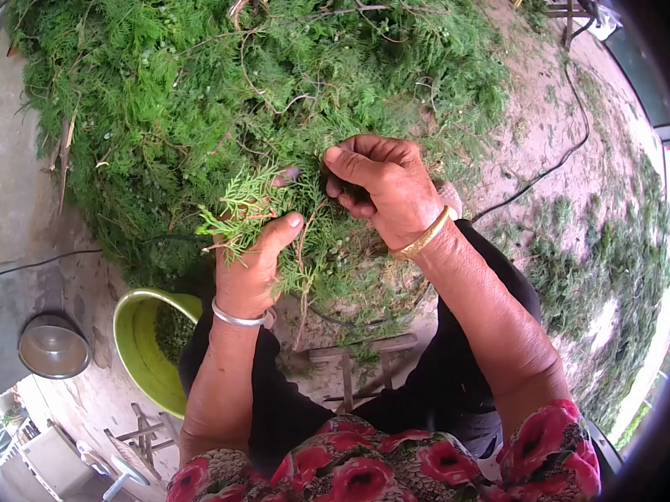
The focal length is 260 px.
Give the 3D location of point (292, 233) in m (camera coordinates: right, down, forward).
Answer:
(-0.036, -0.015, 0.217)

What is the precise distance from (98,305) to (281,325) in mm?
871

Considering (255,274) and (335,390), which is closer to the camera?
(255,274)

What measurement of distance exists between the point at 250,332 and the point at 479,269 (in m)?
0.22

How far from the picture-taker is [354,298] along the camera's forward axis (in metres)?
0.71

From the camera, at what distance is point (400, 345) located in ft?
2.27

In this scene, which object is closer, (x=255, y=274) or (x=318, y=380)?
(x=255, y=274)

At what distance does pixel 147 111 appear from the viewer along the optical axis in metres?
0.35

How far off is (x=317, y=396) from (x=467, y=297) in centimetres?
72.5

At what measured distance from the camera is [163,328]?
0.71 meters

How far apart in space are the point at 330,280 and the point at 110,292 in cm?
89.9

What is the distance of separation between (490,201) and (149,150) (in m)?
0.87

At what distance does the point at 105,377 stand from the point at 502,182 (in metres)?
1.91

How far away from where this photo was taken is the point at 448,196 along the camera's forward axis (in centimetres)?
60.4

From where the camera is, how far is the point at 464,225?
401mm

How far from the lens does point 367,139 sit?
0.20m

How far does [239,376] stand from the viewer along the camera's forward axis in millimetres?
234

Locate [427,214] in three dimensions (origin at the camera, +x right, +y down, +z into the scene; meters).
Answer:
(0.067, -0.025, 0.176)

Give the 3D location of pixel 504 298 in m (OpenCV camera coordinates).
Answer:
(0.149, 0.042, 0.186)

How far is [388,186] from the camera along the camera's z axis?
0.561ft
